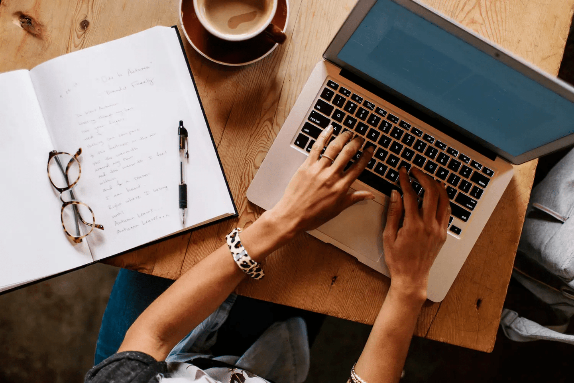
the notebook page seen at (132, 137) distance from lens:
67 centimetres.
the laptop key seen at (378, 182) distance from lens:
66 centimetres.
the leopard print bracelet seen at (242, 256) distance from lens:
65 centimetres.
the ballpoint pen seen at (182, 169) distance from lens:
67 centimetres.
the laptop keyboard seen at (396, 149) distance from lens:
66 centimetres.
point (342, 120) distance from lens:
66 centimetres.
